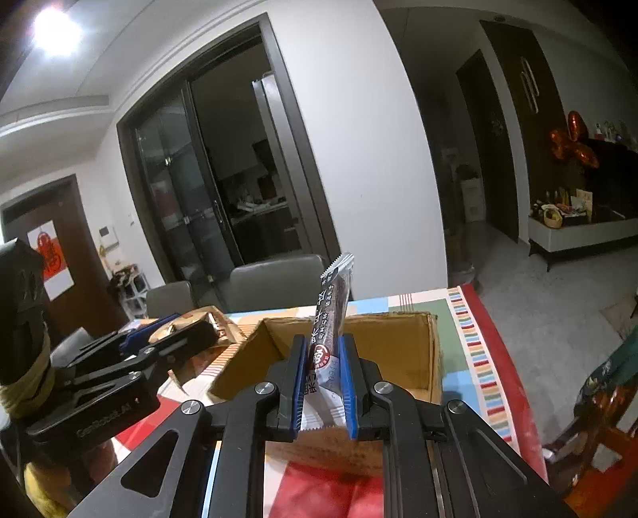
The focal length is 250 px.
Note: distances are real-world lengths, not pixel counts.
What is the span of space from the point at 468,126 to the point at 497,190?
1024 mm

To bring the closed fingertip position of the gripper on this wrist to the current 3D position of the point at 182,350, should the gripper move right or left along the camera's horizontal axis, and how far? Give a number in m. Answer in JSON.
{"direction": "left", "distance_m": 0.080}

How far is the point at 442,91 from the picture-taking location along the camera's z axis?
241.7 cm

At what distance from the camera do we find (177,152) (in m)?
1.422

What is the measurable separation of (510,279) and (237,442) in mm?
2176

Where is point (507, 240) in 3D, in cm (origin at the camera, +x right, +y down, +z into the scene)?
(207.1, -38.0, 216.4)

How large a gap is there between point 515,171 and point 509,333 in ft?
5.530

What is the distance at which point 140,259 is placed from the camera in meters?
1.818

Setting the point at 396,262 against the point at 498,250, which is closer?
the point at 396,262

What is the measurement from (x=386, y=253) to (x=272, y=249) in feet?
8.642

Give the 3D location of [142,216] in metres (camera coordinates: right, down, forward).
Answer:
(-1.515, -0.488, 1.629)

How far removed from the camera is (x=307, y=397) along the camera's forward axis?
0.337 ft

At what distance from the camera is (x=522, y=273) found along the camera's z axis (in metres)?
1.570

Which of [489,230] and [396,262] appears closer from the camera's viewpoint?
[396,262]

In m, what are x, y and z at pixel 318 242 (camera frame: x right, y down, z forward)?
(-0.024, -0.204, 1.546)

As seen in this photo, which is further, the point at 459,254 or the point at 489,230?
the point at 489,230

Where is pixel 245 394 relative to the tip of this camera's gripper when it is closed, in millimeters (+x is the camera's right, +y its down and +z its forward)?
(-27, 4, -56)

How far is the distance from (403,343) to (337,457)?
15.6 cm

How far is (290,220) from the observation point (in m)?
3.468

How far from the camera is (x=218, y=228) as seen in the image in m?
1.637

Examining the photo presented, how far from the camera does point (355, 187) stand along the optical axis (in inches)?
48.21

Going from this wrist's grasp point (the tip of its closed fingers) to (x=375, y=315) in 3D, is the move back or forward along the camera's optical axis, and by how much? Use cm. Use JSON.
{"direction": "forward", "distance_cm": 15.4}

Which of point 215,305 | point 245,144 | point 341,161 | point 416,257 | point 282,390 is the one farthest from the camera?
point 245,144

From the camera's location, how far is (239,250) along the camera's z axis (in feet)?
5.470

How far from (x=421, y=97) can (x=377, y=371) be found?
149.99 inches

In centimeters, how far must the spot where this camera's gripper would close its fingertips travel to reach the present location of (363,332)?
17.5

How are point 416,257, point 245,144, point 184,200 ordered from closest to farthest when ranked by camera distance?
point 416,257, point 184,200, point 245,144
